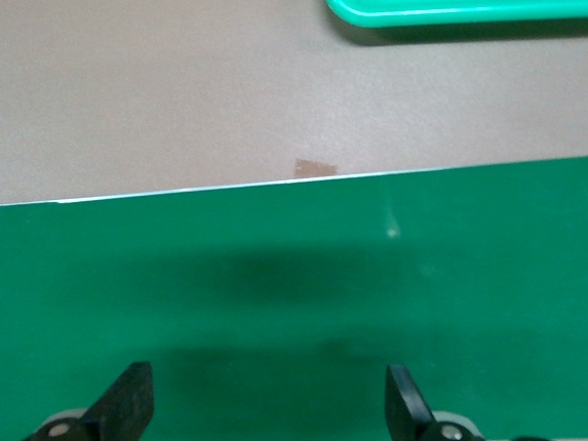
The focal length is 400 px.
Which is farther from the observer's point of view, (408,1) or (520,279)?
(408,1)

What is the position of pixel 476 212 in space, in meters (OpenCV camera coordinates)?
(0.093, -0.004, 0.199)

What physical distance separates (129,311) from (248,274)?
7.2 centimetres

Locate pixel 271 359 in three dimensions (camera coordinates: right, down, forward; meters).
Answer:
(-0.012, 0.077, 0.217)

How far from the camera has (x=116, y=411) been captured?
11.9cm

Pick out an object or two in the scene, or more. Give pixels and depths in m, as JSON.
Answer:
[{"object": "green tray", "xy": [471, 3], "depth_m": 0.241}]

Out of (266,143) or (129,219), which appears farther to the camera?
(266,143)

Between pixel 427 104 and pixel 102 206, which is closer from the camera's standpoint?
pixel 102 206

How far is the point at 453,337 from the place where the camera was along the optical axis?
0.677ft

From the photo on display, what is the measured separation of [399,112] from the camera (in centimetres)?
26.8

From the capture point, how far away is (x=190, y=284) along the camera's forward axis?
0.22 metres

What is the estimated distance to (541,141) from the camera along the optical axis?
26.1cm

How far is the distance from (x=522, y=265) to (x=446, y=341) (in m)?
0.06

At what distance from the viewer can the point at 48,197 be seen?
297 mm

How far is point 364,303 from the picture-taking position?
0.687 feet

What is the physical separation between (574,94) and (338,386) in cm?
23.8

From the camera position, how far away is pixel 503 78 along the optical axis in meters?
0.26

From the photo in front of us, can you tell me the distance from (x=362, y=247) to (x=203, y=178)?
0.13m
